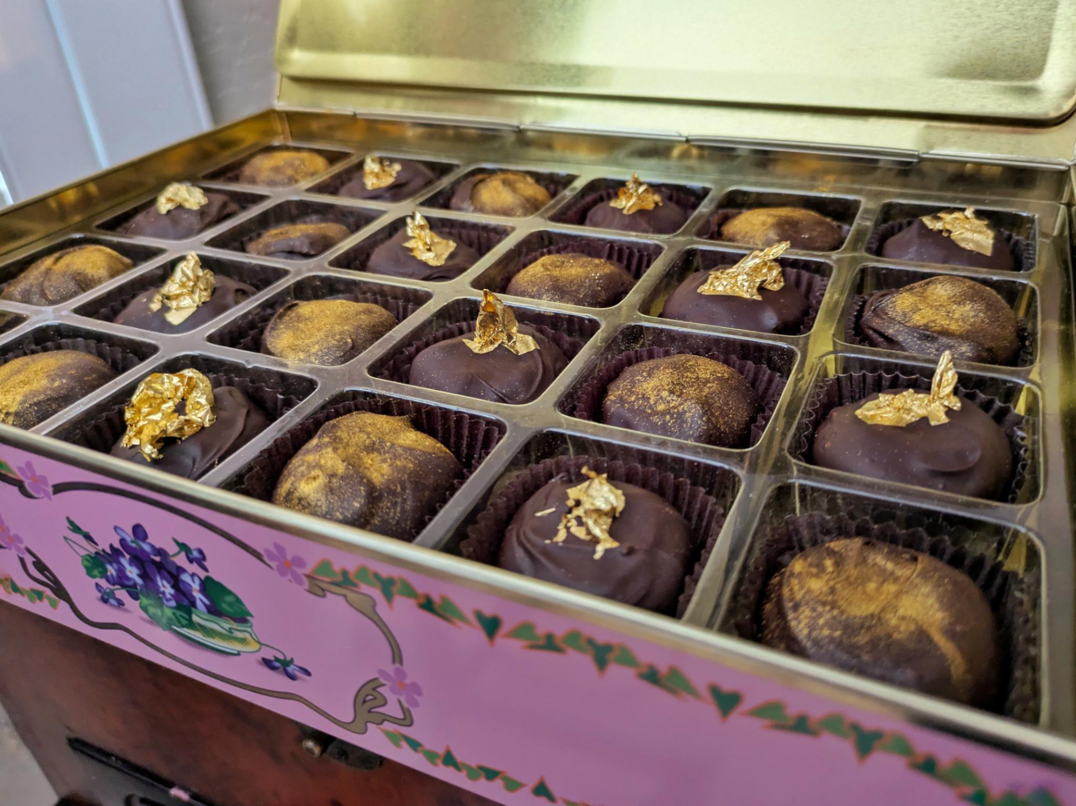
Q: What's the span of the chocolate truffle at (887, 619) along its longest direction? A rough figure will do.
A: roughly 0.03 m
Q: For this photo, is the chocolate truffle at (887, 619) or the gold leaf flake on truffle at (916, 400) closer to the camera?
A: the chocolate truffle
